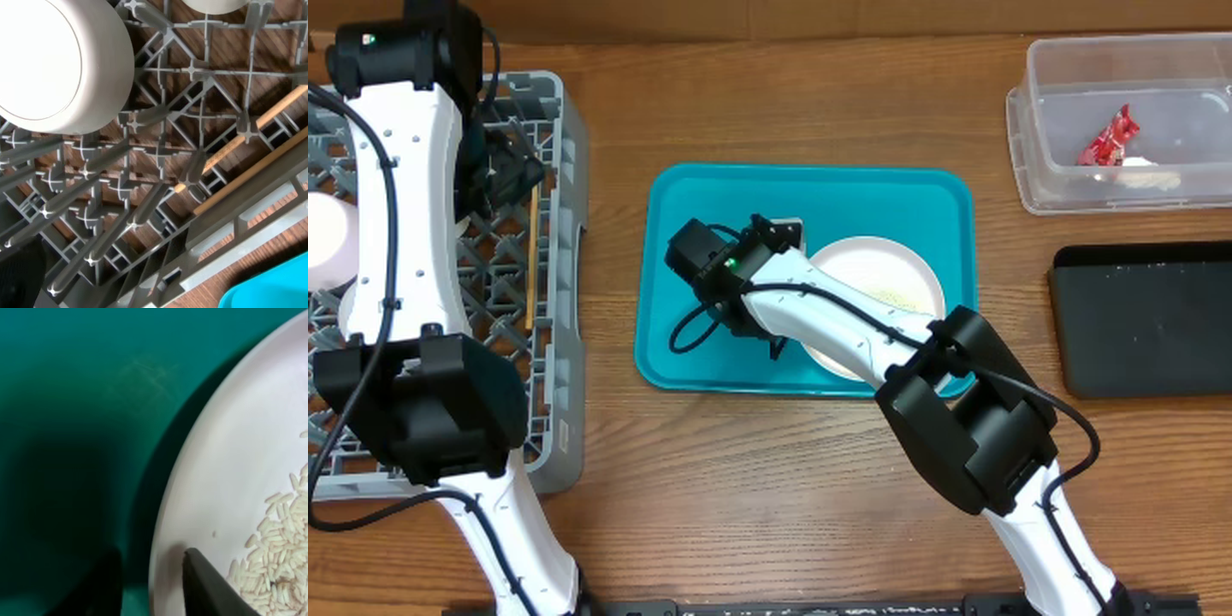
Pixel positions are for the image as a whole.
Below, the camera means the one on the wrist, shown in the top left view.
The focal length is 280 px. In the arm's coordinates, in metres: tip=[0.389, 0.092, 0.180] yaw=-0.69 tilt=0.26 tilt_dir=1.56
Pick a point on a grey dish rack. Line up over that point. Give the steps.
Grey dish rack: pixel (119, 171)
Spot straight below the gripper: (209, 146)
Gap right in the picture ≈ -0.094 m
Gap up in the picture ≈ -0.034 m
Picture right, in the arm's axes = (cos(yaw), sin(yaw)) = (cos(-0.69), sin(-0.69)) = (0.771, -0.637)
Picture up, in the arm's axes = (-sin(yaw), cos(yaw)) = (0.637, 0.771)
Move = gap right × picture right + gap up × picture up = -0.094 × (0.771, -0.637) + (-0.034) × (0.637, 0.771) = (-0.094, 0.034) m
New position = tip + move = (0.389, 0.092) + (-0.094, 0.034) = (0.295, 0.126) m
Length of the move = √((-0.094)² + 0.034²) = 0.100 m
Lined up to begin with (within 0.02 m)? 0.100 ≥ 0.02, so no
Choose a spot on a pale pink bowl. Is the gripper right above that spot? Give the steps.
Pale pink bowl: pixel (45, 59)
Spot straight below the gripper: (209, 146)
Gap right in the picture ≈ -0.103 m
Gap up in the picture ≈ 0.070 m
Picture right, in the arm's axes = (cos(yaw), sin(yaw)) = (cos(-0.69), sin(-0.69)) = (0.771, -0.637)
Picture up, in the arm's axes = (-sin(yaw), cos(yaw)) = (0.637, 0.771)
Move = gap right × picture right + gap up × picture up = -0.103 × (0.771, -0.637) + 0.070 × (0.637, 0.771) = (-0.035, 0.120) m
New position = tip + move = (0.389, 0.092) + (-0.035, 0.120) = (0.354, 0.212) m
Length of the move = √((-0.035)² + 0.120²) = 0.125 m
Lined up (within 0.02 m)? 0.125 ≥ 0.02, so no
